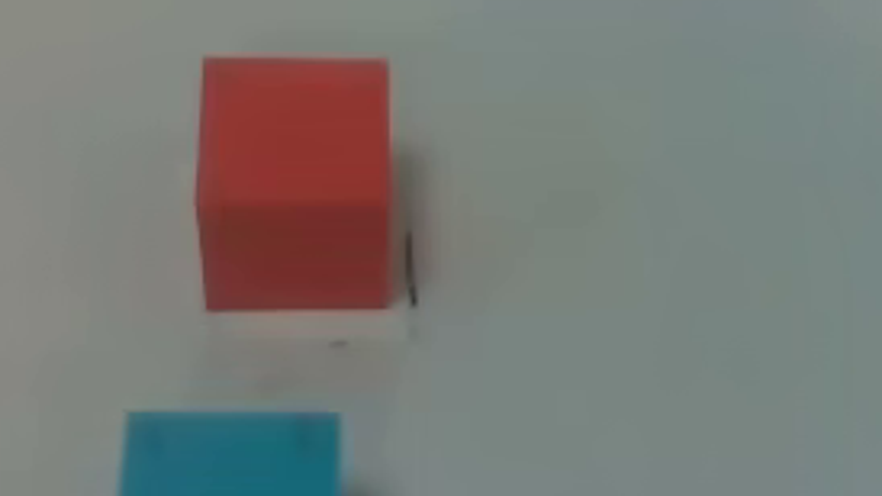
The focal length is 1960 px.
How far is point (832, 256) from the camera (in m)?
0.463
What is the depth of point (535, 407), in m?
0.428
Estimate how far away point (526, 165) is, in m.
0.471
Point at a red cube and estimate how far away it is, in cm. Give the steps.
Location: (297, 130)
Opposite edges: (296, 59), (296, 307)
Size in pixels = 307 - 59 = 248 px
Physical size: about 5.4 cm
Depth = focal length * physical size / size in pixels = 1960 * 5.4 / 248 = 42.7 cm
